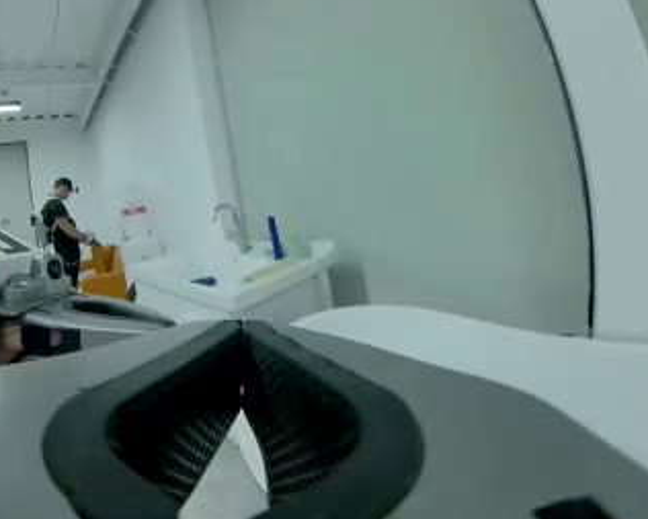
Depth check: which is nearer the camera, the spot at pixel (115, 13) or the spot at pixel (339, 134)?
[1] the spot at pixel (115, 13)
[2] the spot at pixel (339, 134)
Answer: [2] the spot at pixel (339, 134)
Depth check: which is nearer the camera, the spot at pixel (431, 107) or the spot at pixel (327, 208)?
[1] the spot at pixel (327, 208)
[2] the spot at pixel (431, 107)
Answer: [2] the spot at pixel (431, 107)
Depth check: which is nearer the camera, the spot at pixel (150, 122) or the spot at pixel (199, 105)?
[1] the spot at pixel (199, 105)
[2] the spot at pixel (150, 122)
Answer: [1] the spot at pixel (199, 105)
